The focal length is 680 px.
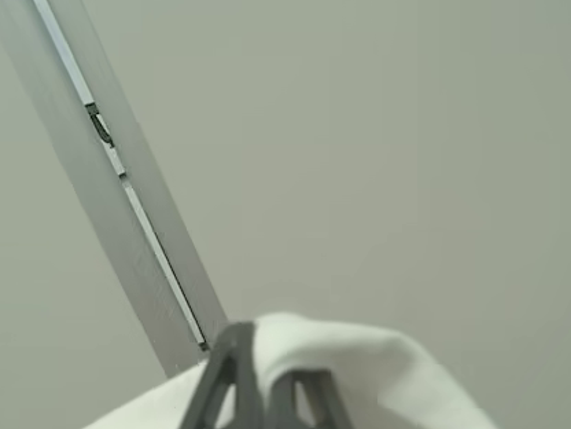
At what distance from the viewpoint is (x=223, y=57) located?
573mm

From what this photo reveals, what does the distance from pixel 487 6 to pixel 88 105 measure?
0.337 meters

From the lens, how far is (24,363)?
2.190 feet

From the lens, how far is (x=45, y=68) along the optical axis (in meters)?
0.602

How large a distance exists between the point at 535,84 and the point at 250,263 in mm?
269

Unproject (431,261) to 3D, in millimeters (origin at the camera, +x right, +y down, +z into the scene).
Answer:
(121, 40, 571)

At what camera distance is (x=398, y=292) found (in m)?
0.582

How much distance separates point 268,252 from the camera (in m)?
0.599

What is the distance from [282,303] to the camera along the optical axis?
1.976 feet

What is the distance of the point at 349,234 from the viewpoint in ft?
1.907

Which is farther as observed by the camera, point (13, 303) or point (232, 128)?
point (13, 303)

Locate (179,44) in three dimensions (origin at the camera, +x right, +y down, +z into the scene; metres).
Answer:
(-0.089, -0.141, 0.579)

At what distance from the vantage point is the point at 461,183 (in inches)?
21.82

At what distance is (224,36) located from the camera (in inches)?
22.42

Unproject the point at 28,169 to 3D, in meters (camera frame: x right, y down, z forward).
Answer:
(-0.240, -0.042, 0.624)

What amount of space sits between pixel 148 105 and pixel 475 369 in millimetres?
362

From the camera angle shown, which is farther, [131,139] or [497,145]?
[131,139]

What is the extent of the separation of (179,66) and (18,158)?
0.587 ft

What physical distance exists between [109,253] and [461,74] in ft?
1.121

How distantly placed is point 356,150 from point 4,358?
41.3 cm
